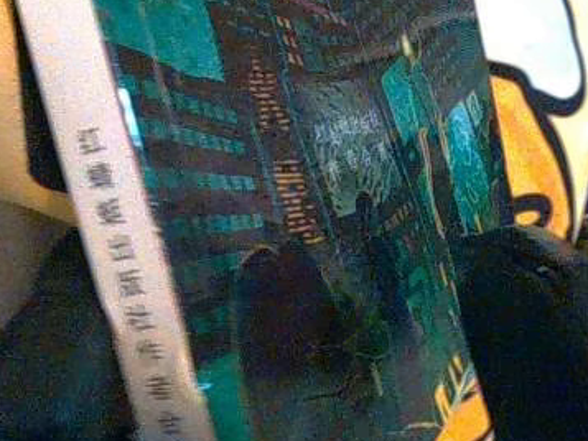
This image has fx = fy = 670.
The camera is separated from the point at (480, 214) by 6 inches.
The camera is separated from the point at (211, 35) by 3 inches.
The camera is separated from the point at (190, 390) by 3 inches.
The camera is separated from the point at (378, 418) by 4 inches.
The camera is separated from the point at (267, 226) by 3 inches.
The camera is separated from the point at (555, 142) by 9 inches.
